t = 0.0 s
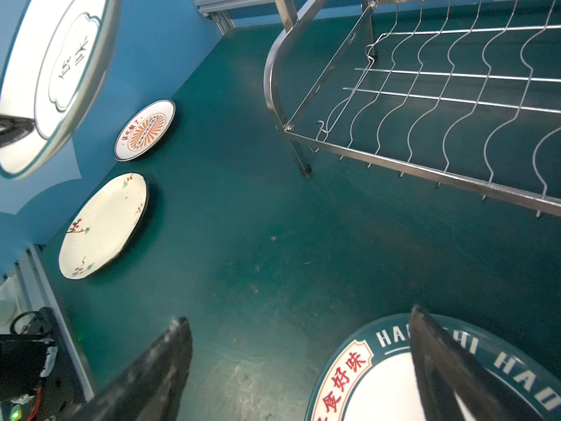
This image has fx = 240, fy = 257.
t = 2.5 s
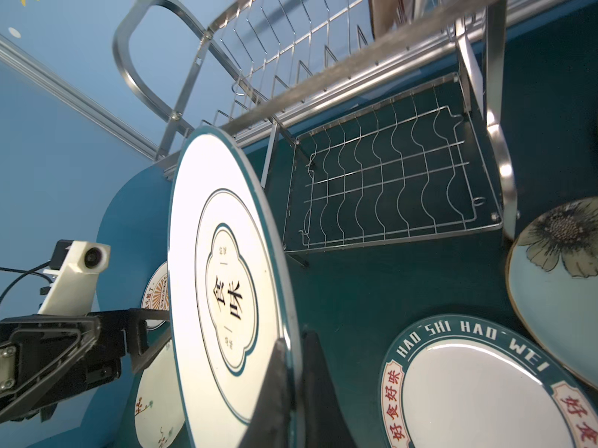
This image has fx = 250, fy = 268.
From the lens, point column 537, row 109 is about 39.0 centimetres away.
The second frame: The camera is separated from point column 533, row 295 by 31.2 centimetres.
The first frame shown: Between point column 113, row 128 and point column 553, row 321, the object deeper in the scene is point column 113, row 128.
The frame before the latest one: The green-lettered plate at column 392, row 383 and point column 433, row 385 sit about 15.0 centimetres from each other.
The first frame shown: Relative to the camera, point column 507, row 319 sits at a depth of 19.0 centimetres.
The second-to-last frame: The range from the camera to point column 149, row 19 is 57.2 centimetres.
